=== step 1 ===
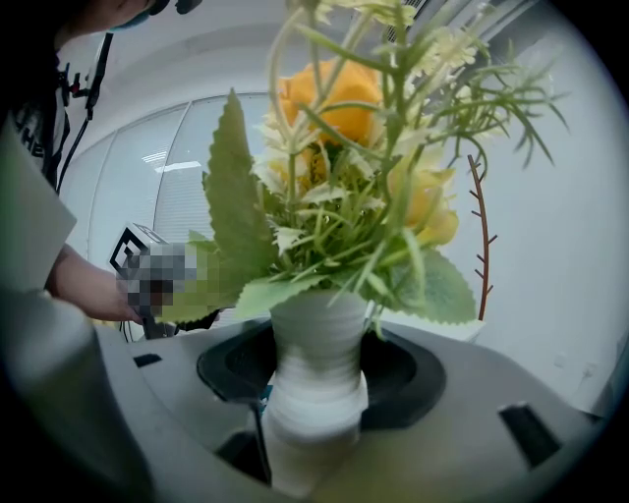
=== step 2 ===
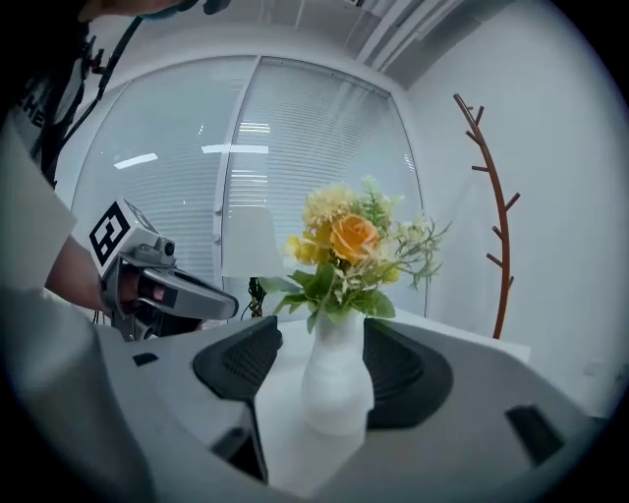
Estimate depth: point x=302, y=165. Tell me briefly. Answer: Point x=302, y=165 appears at a camera distance of 62.3 cm.
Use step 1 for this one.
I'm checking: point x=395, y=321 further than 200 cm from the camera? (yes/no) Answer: no
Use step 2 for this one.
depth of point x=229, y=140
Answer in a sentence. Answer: The distance between the camera and point x=229, y=140 comes out to 51.8 cm.
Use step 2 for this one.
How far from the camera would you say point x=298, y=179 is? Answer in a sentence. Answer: Relative to the camera, point x=298, y=179 sits at a depth of 61.4 cm.
